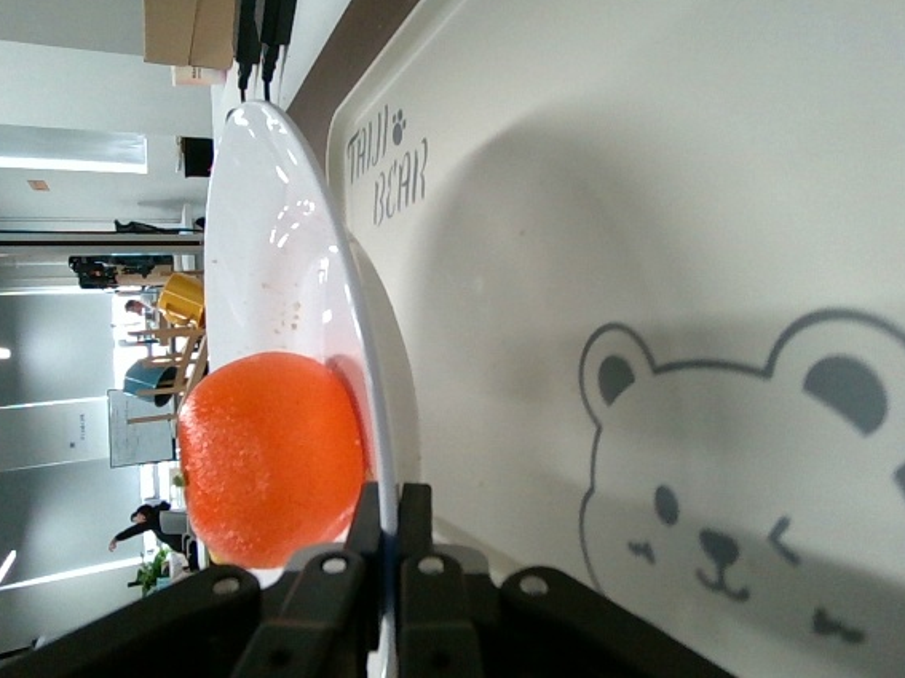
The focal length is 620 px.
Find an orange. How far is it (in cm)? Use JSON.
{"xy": [270, 455], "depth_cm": 19.2}
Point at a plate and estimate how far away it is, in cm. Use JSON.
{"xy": [294, 264], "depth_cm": 24.3}
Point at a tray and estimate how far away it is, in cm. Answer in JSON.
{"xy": [693, 232], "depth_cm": 15.4}
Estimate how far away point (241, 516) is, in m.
0.189
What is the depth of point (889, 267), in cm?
11.3
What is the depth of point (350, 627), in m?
0.104
